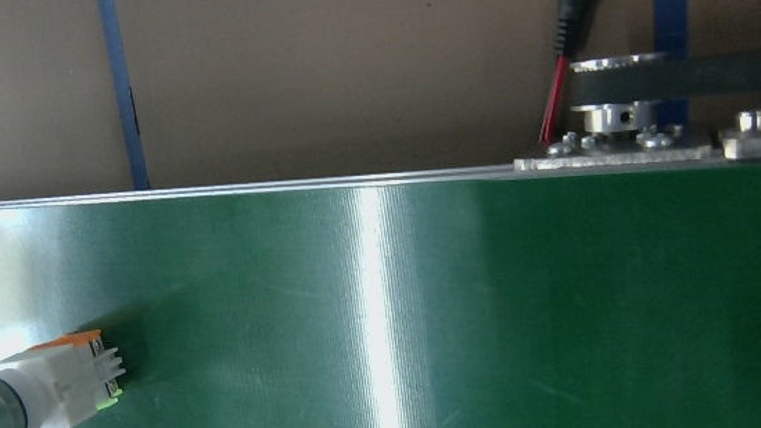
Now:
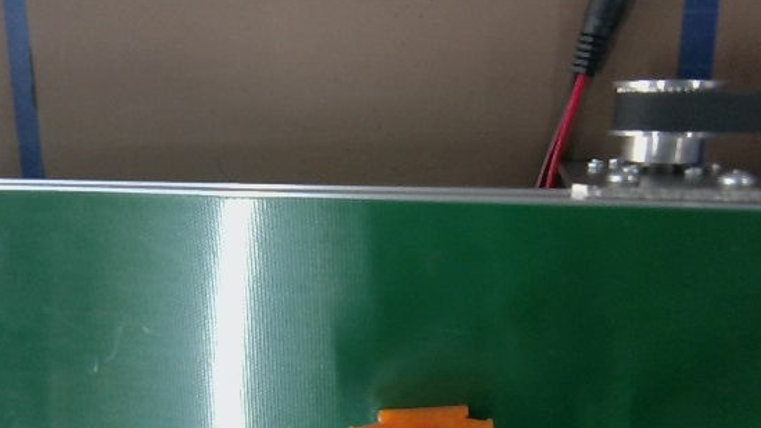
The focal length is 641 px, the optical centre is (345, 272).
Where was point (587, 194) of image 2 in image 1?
[523, 167]
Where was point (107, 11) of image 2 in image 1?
[181, 51]
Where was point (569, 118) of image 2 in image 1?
[556, 95]
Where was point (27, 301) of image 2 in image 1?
[130, 284]
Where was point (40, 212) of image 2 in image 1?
[132, 217]
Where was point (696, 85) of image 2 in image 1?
[636, 59]
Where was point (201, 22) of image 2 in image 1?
[251, 50]
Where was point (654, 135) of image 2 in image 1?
[606, 107]
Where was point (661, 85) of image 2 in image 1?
[606, 62]
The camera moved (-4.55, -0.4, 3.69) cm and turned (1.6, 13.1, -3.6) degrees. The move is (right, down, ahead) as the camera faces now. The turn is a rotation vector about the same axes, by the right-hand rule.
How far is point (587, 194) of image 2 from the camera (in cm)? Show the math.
Match in image 1: (523, 167)
Lens distortion: small
Without the rotation = (523, 167) rotated by (-1.6, -13.1, 3.6) degrees = (377, 195)
Parallax in x = 377 − 587 = -210 px
Pixels from centre = 377 − 345 = 32 px
Depth = (focal length × move right − pixels from centre × move ahead) / parallax = (641 × (-4.55) − 32 × 3.69) / (-210) = (-2916.55 − 118.08) / (-210) = -3034.63 / (-210) = 14.5 cm
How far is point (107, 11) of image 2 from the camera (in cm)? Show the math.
Match in image 1: (181, 51)
Lens distortion: small
Without the rotation = (181, 51) rotated by (-1.6, -13.1, 3.6) degrees = (30, 37)
Parallax in x = 30 − 107 = -77 px
Pixels from centre = 30 − 345 = -315 px
Depth = (focal length × move right − pixels from centre × move ahead) / parallax = (641 × (-4.55) − (-315) × 3.69) / (-77) = (-2916.55 − (-1162.35)) / (-77) = -1754.2 / (-77) = 22.8 cm
